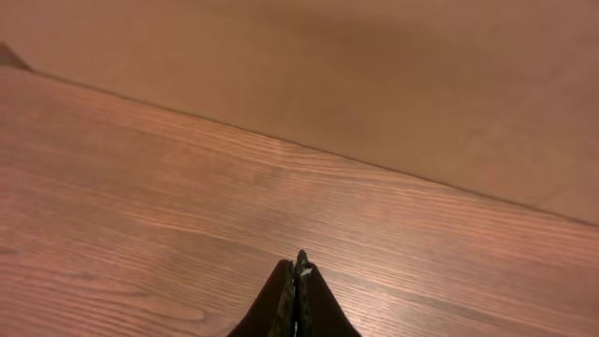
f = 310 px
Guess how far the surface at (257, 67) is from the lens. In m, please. Close to 0.348m.
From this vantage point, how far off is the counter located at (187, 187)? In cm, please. Depth: 42.8cm.
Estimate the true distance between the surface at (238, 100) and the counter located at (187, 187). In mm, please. Just about 141mm.
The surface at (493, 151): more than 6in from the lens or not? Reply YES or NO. YES.
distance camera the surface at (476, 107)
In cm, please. The surface at (476, 107) sits about 31.0cm away.
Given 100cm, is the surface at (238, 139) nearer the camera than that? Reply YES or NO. YES.
